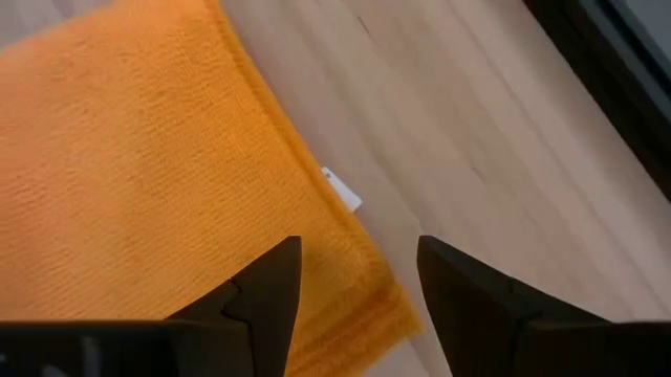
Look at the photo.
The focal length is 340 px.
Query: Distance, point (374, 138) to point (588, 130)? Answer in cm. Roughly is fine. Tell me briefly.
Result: Around 10 cm, point to point.
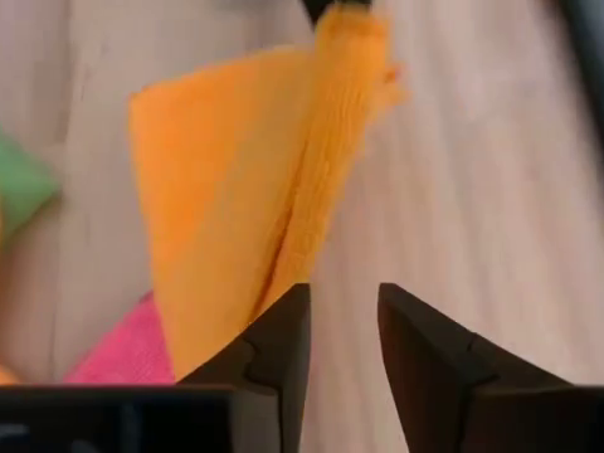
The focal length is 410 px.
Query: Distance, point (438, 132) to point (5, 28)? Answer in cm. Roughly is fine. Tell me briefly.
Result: Around 29 cm, point to point.
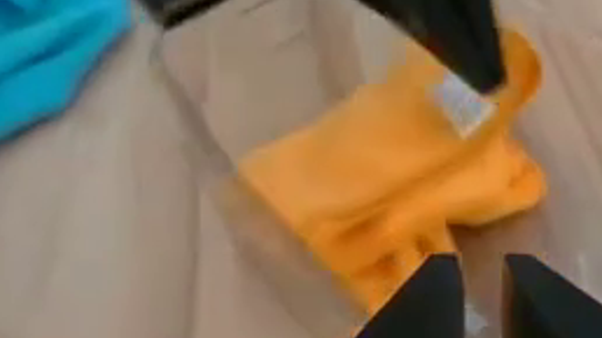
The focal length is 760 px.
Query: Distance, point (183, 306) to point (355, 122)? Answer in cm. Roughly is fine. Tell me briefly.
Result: Around 11 cm, point to point.
